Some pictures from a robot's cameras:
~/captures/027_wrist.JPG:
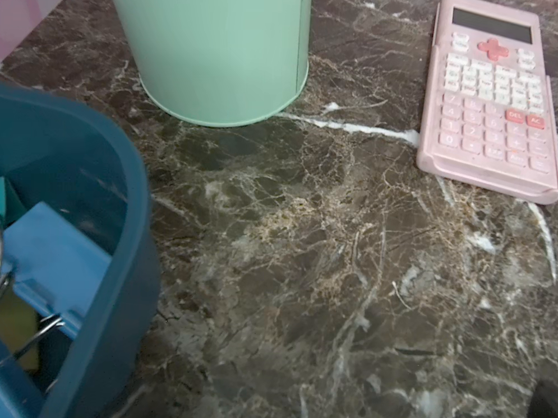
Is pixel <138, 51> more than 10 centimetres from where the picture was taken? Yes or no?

yes

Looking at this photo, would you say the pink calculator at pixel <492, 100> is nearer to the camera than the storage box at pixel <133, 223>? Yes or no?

no

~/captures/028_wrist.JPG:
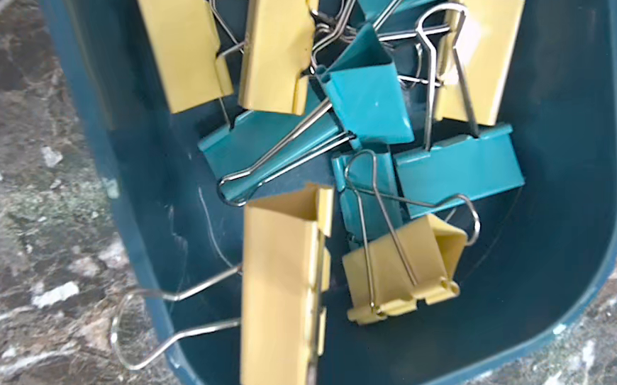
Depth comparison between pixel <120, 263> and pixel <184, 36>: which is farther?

pixel <120, 263>

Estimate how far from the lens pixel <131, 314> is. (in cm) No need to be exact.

21 centimetres

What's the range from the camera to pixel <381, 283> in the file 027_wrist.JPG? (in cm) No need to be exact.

18 centimetres

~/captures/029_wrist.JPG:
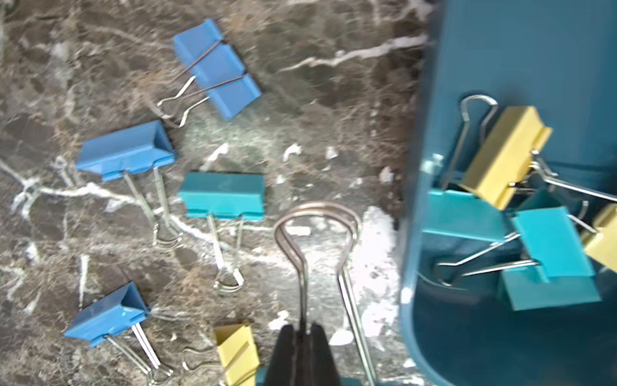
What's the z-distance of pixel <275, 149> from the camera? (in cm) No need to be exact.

21 centimetres

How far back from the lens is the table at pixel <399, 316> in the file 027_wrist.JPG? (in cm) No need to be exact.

17 centimetres

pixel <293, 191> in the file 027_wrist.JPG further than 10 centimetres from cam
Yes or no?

yes

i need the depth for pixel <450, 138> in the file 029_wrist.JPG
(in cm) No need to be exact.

20 centimetres

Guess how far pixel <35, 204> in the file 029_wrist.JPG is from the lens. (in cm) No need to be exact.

23 centimetres

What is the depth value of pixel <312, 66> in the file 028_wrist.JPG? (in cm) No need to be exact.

18 centimetres

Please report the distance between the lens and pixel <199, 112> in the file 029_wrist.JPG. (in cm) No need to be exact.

20 centimetres

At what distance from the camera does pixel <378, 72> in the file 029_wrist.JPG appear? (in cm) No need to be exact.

19 centimetres

